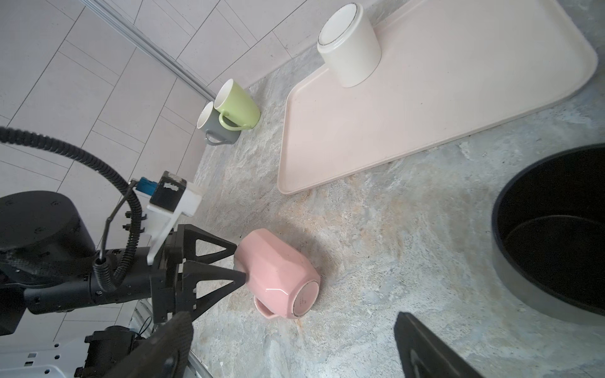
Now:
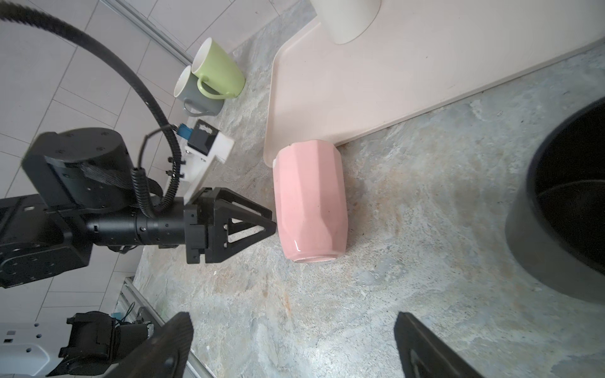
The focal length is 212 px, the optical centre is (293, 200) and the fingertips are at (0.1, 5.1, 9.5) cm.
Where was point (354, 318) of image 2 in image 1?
[361, 335]
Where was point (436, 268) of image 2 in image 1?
[434, 289]
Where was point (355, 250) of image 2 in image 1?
[361, 271]
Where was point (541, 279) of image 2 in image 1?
[524, 301]
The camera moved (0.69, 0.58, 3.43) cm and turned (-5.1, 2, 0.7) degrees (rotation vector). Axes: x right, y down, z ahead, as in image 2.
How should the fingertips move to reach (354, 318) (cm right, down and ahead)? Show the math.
Match in image 1: (361, 335)
Lens distortion: small, but non-square pixels can throw off triangulation
Estimated depth ≈ 22.2 cm
Right of the camera ≈ 6.5 cm
Down from the camera ≈ 11.5 cm
From the fingertips = (right, down, depth) − fingertips = (6.5, 11.5, 22.2) − (0.1, 5.1, 9.5) = (6.4, 6.4, 12.7) cm
Between the fingers? no
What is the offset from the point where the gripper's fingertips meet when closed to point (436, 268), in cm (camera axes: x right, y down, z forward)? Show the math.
Match in image 1: (434, 289)
Lens distortion: small
Without the rotation = (434, 289) rotated by (5.1, -2, -0.7) degrees = (420, 264)
Disparity in x = 420 − 436 = -16 px
Pixels from centre = 420 − 293 = 127 px
Depth = (focal length × move right − pixels from centre × move ahead) ÷ disparity = (212 × 0.69 − 127 × 3.43) ÷ (-16) = (146.28 − 435.61) ÷ (-16) = -289.33 ÷ (-16) = 18.1 cm
Right of the camera ≈ 12.3 cm
Down from the camera ≈ 5.4 cm
From the fingertips = (right, down, depth) − fingertips = (12.3, 5.4, 18.1) − (0.1, 5.1, 9.5) = (12.2, 0.3, 8.6) cm
Between the fingers? no
